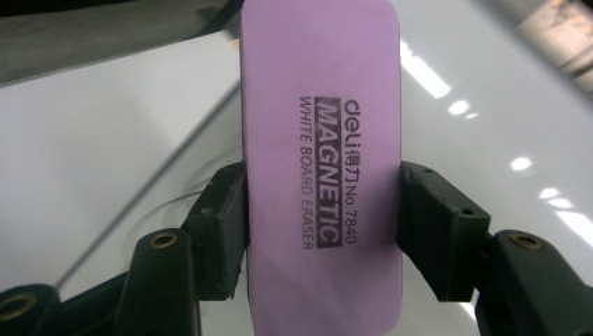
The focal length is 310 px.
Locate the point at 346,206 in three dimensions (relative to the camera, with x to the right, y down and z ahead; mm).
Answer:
(15, 12, 91)

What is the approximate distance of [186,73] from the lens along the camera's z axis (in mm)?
363

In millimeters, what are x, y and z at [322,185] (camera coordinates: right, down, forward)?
(8, 5, 89)

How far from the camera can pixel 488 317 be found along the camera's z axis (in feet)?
0.22

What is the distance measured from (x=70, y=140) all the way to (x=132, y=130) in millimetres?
52

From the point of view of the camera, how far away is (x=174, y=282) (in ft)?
0.18

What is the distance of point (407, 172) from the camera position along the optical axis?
91 millimetres

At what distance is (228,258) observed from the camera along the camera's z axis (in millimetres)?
72

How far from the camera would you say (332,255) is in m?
0.09

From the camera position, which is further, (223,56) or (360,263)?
(223,56)

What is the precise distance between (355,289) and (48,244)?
0.26 m

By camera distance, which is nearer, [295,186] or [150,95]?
[295,186]

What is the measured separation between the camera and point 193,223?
68 mm

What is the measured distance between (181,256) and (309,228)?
0.04 meters

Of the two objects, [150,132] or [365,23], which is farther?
[150,132]

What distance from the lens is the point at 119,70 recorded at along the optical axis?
33.1 cm

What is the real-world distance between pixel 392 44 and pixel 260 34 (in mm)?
39

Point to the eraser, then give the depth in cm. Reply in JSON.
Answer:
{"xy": [322, 161], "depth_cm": 8.9}
